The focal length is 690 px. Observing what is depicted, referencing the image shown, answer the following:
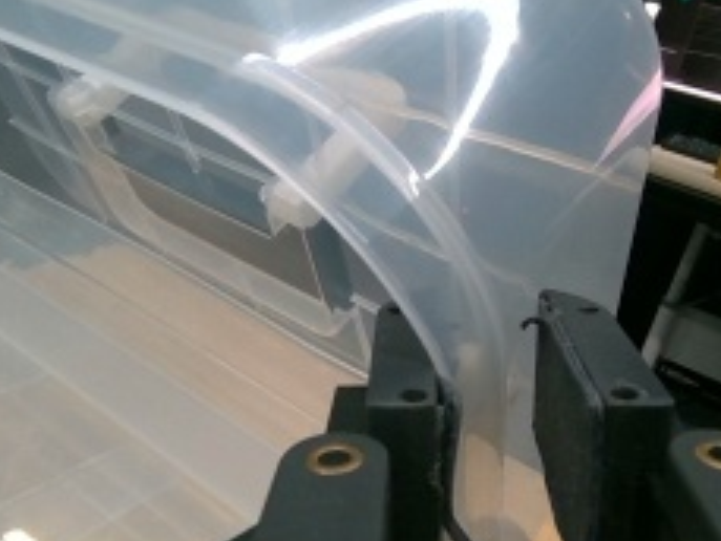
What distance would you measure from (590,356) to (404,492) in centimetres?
2.8

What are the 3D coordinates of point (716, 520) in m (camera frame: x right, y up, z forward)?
(0.032, -0.022, 0.057)

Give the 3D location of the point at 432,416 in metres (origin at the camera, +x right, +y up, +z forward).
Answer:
(0.008, -0.017, 0.077)

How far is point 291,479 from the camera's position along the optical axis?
0.068 meters

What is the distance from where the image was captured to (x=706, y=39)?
1.366 meters

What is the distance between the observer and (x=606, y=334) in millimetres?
89

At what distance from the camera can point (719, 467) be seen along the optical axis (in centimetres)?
6.5

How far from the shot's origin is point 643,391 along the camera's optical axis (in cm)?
7.4

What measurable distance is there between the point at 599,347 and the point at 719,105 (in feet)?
4.964

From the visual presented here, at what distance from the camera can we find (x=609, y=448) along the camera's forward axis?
0.237ft

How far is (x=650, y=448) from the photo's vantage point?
0.071 metres

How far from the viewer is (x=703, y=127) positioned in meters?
1.449

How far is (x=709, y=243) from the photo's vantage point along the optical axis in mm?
1579

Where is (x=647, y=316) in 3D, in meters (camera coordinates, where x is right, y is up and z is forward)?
(0.798, -0.126, 1.832)
